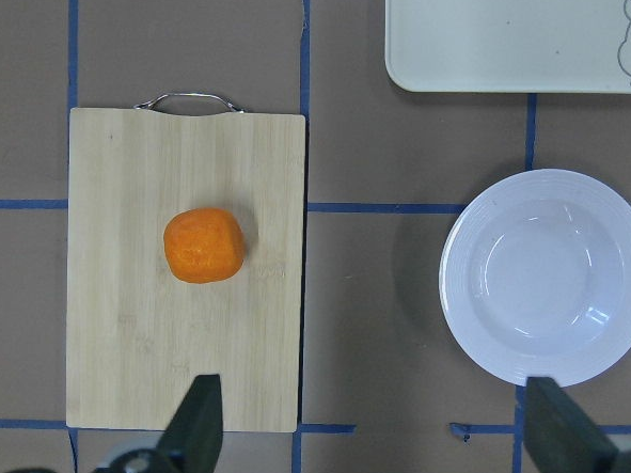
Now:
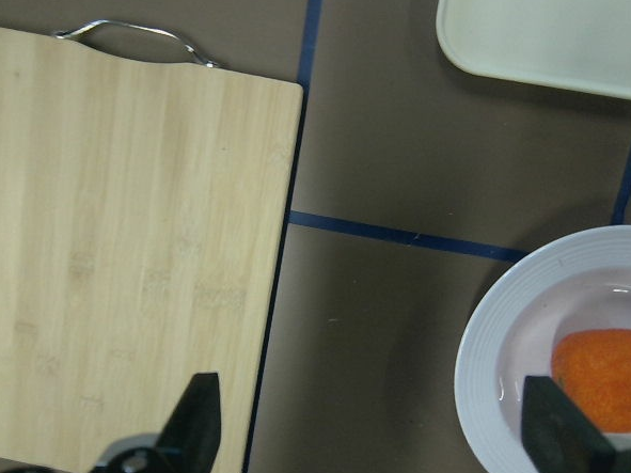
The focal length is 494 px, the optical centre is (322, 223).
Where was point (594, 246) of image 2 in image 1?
[514, 188]
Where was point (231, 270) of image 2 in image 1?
[272, 250]
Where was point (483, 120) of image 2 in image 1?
[427, 121]
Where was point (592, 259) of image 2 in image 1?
[515, 198]
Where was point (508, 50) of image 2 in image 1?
[434, 74]
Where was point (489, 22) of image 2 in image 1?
[419, 59]
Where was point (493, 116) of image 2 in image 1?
[433, 118]
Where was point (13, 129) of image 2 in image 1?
[108, 175]
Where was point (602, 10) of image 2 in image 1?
[488, 41]
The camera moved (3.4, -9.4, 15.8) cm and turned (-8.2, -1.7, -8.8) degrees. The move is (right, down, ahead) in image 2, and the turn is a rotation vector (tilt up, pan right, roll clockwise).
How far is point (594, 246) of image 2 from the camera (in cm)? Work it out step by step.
Match in image 1: (514, 188)
Lens distortion: small
With the camera's turn undone = (514, 188) rotated by (8.2, 1.7, 8.8) degrees = (543, 147)
Shift in y = 147 - 246 = -99 px
Pixels from centre = 147 - 223 = -76 px
Depth = (focal length * move down - pixels from centre * move ahead) / shift = (494 * (-9.4) - (-76) * 15.8) / (-99) = (-4643.6 - (-1200.8)) / (-99) = -3442.8 / (-99) = 34.8 cm
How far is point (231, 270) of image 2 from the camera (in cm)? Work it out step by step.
Match in image 1: (272, 250)
Lens distortion: small
With the camera's turn undone = (272, 250) rotated by (8.2, 1.7, 8.8) degrees = (288, 173)
Shift in y = 173 - 270 = -97 px
Pixels from centre = 173 - 223 = -50 px
Depth = (focal length * move down - pixels from centre * move ahead) / shift = (494 * (-9.4) - (-50) * 15.8) / (-97) = (-4643.6 - (-790)) / (-97) = -3853.6 / (-97) = 39.7 cm
